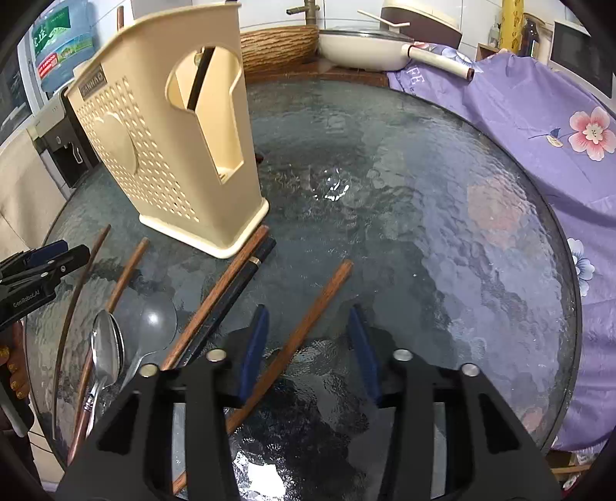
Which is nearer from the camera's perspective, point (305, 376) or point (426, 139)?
point (305, 376)

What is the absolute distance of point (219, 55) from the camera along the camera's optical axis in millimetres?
85

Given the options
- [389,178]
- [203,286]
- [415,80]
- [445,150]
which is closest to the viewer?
[203,286]

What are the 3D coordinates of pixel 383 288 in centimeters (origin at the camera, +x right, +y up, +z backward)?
(4.9, -2.5, -14.6)

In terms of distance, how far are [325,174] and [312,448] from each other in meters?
0.22

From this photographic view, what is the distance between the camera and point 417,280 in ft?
0.48

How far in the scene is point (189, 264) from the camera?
0.545 feet

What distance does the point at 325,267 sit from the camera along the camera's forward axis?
0.520 ft

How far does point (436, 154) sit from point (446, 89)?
0.40 m

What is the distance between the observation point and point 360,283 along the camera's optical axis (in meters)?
0.15

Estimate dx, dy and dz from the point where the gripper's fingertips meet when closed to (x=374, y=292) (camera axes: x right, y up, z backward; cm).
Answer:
(4.2, 0.9, -1.6)

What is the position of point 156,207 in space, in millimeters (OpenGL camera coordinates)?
(-119, 32, -157)

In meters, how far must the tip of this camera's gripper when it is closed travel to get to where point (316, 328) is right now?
0.01

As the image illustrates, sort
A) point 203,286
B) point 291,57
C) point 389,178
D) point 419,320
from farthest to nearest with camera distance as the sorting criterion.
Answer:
1. point 291,57
2. point 389,178
3. point 203,286
4. point 419,320

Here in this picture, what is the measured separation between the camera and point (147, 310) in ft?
0.47

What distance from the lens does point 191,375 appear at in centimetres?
6.3

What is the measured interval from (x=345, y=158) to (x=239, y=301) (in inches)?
6.92

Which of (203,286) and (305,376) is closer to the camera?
(305,376)

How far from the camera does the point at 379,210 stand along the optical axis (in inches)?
7.35

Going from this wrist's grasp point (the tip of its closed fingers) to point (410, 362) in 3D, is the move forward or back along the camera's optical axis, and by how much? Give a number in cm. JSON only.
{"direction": "back", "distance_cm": 5.9}

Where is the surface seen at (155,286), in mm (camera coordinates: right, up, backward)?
(-119, -30, -156)

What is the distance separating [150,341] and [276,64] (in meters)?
0.74

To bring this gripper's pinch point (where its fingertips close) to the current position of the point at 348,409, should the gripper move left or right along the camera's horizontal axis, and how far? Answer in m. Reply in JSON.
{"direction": "right", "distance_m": 0.021}

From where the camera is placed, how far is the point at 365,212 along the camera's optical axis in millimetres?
186

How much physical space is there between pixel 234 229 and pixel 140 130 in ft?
0.30

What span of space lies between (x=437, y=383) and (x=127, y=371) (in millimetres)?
185

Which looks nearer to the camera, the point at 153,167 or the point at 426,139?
the point at 153,167
